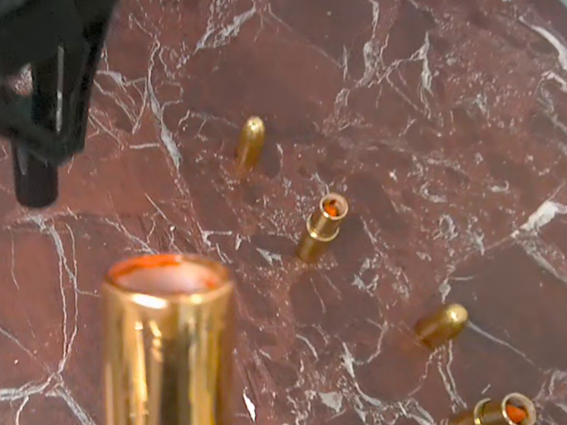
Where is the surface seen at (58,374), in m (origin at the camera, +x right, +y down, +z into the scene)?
(-0.137, 0.092, 0.317)

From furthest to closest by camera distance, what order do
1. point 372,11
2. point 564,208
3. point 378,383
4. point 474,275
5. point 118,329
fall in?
point 372,11 → point 564,208 → point 474,275 → point 378,383 → point 118,329

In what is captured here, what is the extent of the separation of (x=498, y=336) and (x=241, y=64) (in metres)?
0.256

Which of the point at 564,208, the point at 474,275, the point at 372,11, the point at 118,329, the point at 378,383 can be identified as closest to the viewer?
the point at 118,329

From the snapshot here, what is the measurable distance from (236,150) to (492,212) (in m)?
0.184

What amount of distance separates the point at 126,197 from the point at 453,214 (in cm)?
23.0

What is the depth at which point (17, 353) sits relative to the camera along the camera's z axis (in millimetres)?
317

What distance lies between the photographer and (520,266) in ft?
1.381

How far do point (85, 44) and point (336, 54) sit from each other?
323 mm

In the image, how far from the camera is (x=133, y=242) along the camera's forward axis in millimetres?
366

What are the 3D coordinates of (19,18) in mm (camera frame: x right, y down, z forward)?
(-69, -47, 135)

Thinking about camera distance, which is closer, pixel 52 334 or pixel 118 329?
pixel 118 329

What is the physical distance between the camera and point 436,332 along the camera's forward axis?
1.193 feet

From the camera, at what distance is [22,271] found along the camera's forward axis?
1.113ft

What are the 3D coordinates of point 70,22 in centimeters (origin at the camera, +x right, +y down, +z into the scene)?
(-6.0, -5.0, 14.8)

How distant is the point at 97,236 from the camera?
361 mm

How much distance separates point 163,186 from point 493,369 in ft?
0.778

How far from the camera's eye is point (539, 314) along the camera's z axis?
1.336 feet

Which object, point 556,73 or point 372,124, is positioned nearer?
point 372,124

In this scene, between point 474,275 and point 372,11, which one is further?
point 372,11

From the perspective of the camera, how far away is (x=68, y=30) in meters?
0.149

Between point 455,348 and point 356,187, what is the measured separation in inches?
4.65

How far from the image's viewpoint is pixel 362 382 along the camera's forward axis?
35.9 centimetres
